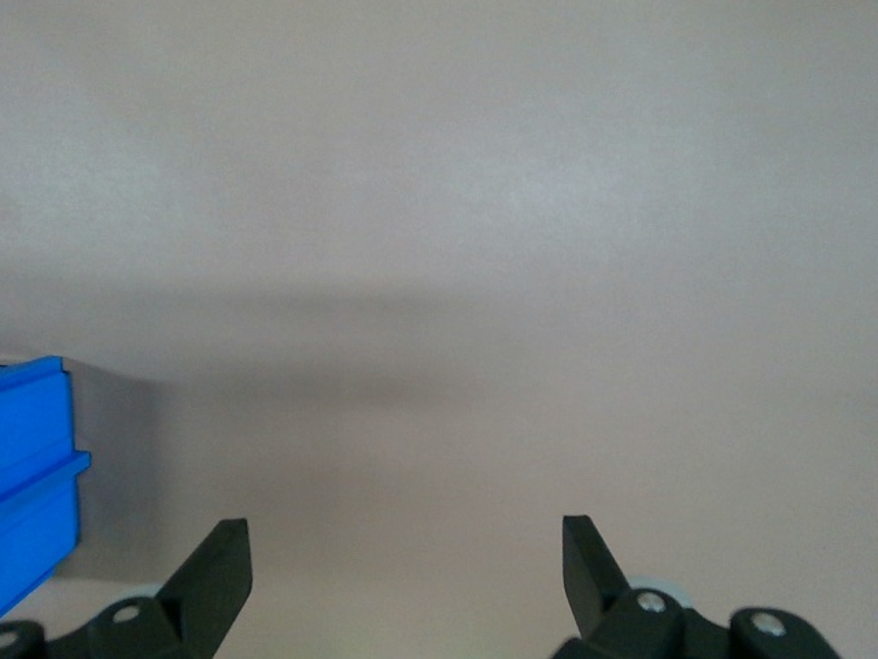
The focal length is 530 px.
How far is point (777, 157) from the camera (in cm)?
54.4
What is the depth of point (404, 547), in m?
0.638
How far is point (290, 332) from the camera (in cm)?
59.6
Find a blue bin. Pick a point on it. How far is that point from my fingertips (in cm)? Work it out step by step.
Where the fingertips would meet: pixel (406, 525), depth: about 16.4 cm
Blue bin: pixel (41, 466), depth: about 57.2 cm
Ahead = object depth - fingertip depth = 57.2 - 16.4 = 40.8 cm
Right of the fingertips: about -42.5 cm
Down from the fingertips: about 8.7 cm
Distance = sqrt(ahead^2 + right^2 + down^2) = sqrt(40.8^2 + (-42.5)^2 + 8.7^2) = 59.6 cm
